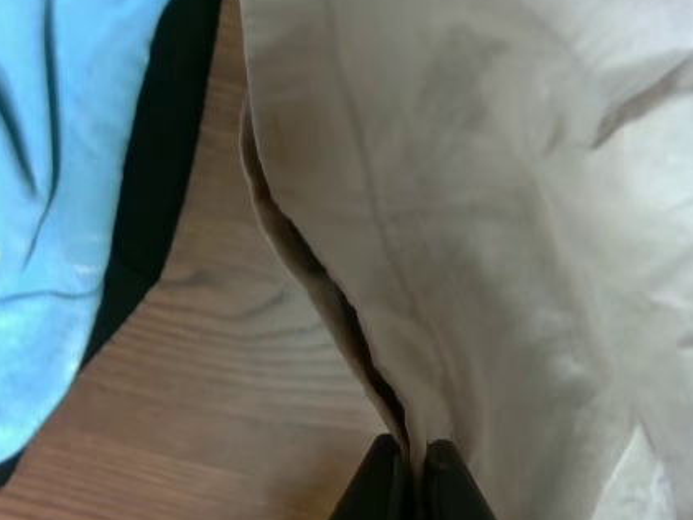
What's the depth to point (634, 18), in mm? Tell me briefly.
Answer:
The depth of point (634, 18) is 178 mm.
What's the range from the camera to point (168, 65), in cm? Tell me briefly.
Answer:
The estimated depth of point (168, 65) from the camera is 20.6 cm.
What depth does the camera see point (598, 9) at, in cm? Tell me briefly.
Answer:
Point (598, 9) appears at a camera distance of 17.9 cm.
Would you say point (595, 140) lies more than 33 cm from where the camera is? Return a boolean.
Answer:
false
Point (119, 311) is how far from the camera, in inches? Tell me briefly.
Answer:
The camera sees point (119, 311) at a depth of 10.2 in.
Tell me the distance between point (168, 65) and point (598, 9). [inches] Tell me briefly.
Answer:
The estimated distance from point (598, 9) to point (168, 65) is 6.1 in.
